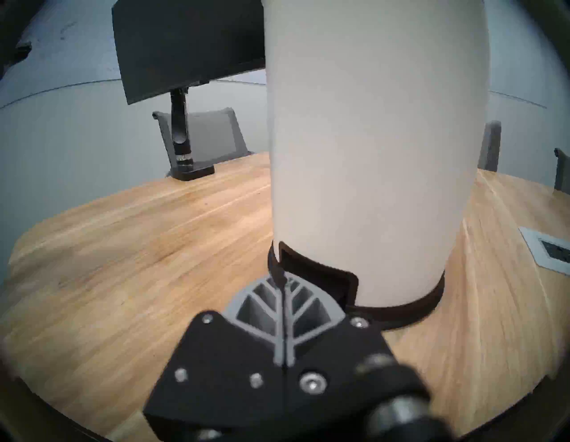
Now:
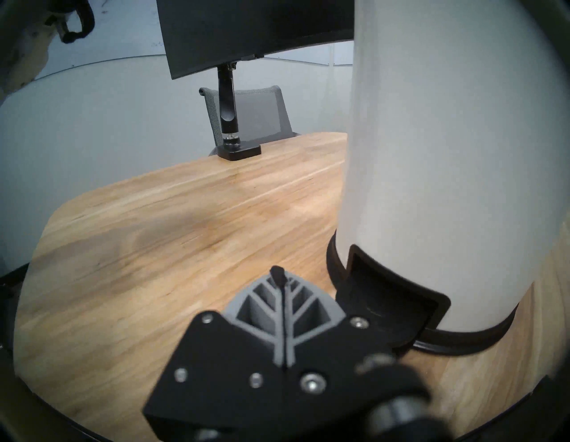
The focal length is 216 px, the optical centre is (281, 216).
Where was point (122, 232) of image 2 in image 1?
[80, 253]
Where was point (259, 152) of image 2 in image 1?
[213, 172]
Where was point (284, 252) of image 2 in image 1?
[231, 258]
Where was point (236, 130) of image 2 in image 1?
[189, 151]
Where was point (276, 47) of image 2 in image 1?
[223, 72]
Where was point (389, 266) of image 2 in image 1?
[306, 254]
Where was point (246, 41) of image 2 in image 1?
[194, 69]
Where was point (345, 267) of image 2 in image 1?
[278, 261]
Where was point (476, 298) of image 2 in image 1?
[380, 273]
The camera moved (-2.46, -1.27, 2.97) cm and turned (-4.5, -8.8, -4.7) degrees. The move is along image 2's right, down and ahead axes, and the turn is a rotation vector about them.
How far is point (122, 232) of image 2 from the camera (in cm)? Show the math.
Match in image 1: (80, 253)
Lens distortion: too large to triangulate
Depth by eye ≈ 26.4 cm
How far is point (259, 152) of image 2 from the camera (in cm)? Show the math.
Match in image 1: (213, 172)
Lens distortion: small
Corrected for the turn = (213, 172) rotated by (4.5, 8.8, 4.7) degrees = (251, 152)
Disparity in x = 251 − 259 = -8 px, too small to triangulate
Depth by eye ≈ 57.9 cm
